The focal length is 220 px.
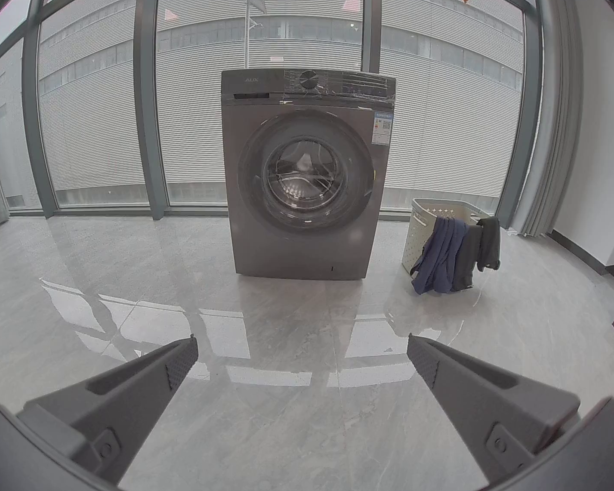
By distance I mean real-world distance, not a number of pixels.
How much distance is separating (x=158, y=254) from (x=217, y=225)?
1.461 ft

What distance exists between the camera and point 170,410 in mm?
470

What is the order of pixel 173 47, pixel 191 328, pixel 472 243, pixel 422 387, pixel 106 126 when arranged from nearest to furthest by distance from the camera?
1. pixel 422 387
2. pixel 191 328
3. pixel 472 243
4. pixel 173 47
5. pixel 106 126

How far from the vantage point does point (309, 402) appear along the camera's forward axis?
0.547m

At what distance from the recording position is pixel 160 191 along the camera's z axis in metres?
1.442

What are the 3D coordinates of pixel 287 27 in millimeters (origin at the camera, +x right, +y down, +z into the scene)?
(-108, -1324, 998)

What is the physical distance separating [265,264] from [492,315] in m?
1.036

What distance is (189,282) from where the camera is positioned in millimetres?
933

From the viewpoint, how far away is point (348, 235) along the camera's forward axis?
88.4cm

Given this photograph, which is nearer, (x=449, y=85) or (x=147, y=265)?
(x=147, y=265)

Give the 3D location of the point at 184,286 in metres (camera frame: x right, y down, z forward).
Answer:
(-0.539, 0.189, 0.907)

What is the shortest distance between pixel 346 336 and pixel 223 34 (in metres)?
1.778

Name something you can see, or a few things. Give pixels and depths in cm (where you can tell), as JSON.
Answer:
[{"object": "laundry basket", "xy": [429, 212]}, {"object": "washing machine", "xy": [305, 174], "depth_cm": 77.2}]

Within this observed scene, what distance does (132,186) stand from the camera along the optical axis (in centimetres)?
144.5

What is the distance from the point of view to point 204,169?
145.1 cm

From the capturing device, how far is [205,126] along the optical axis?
1299 millimetres

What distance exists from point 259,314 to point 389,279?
24.17 inches
